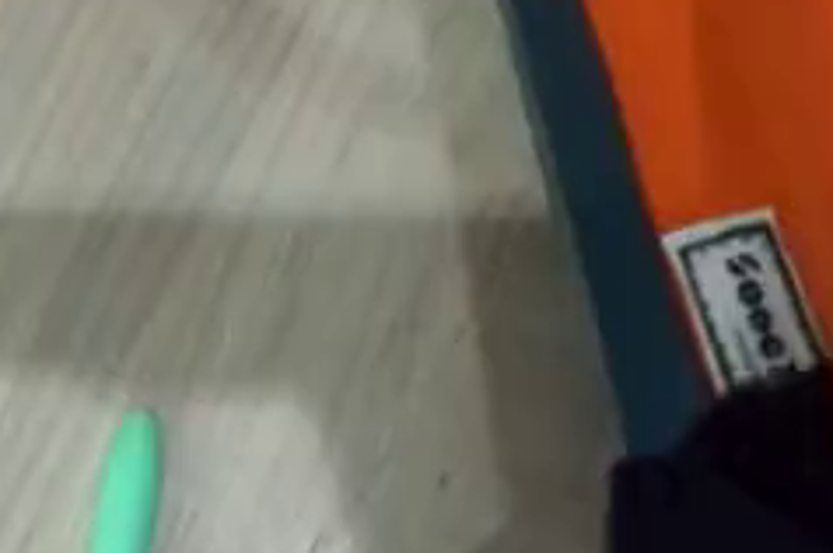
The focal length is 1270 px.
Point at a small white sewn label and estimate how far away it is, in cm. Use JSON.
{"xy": [726, 253], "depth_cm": 18.6}
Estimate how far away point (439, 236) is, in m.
0.238
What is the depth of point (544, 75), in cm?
23.5
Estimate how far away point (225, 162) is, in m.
0.230
